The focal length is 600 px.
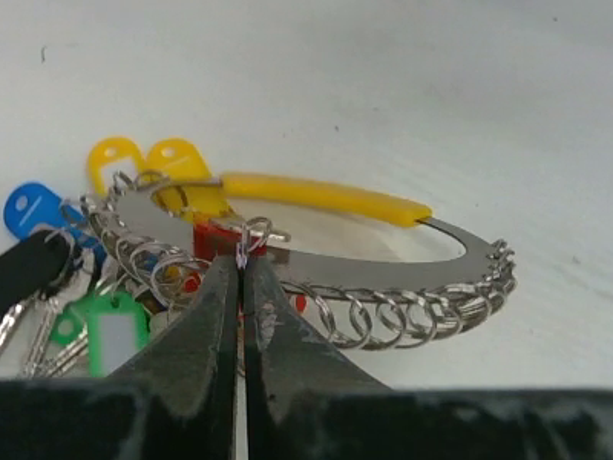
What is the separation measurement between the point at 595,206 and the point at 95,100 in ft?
0.70

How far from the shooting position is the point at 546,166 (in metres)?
0.26

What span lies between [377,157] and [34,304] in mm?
146

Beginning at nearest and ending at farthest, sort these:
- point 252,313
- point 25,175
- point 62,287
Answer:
point 252,313 → point 62,287 → point 25,175

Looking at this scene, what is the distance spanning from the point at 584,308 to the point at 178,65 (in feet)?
0.63

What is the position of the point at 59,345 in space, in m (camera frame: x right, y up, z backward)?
(-0.087, -0.041, -0.205)

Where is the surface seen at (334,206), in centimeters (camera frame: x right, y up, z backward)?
(1.1, 0.9, -23.4)

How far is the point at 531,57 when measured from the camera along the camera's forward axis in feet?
0.93

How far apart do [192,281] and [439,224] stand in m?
0.11

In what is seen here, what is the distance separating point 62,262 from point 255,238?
8.8 cm

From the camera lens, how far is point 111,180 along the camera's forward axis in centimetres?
23.1

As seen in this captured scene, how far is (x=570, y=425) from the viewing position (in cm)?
3.4

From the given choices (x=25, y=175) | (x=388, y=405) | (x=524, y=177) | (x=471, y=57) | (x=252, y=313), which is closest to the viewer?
(x=388, y=405)

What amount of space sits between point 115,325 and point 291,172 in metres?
0.09

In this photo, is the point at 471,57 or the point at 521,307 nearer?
the point at 521,307

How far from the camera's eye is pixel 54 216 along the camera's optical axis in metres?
0.22

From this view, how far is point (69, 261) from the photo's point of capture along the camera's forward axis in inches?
8.29

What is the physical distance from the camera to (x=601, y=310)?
0.766 feet

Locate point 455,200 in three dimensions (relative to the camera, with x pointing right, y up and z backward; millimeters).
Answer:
(60, 12, -247)

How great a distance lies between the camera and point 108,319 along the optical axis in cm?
20.4

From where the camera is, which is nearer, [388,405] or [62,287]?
[388,405]

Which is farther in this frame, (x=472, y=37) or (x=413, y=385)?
(x=472, y=37)

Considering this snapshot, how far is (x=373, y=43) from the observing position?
27.7cm
